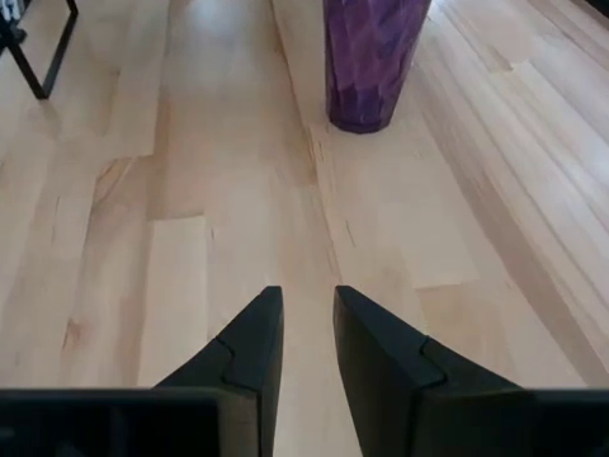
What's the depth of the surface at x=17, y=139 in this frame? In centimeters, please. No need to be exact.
38 cm
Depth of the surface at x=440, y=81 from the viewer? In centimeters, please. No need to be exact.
44 cm
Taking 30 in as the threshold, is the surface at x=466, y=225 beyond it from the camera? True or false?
False
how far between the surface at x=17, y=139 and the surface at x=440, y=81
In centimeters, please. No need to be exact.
43 cm
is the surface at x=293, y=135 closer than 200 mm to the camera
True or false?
False
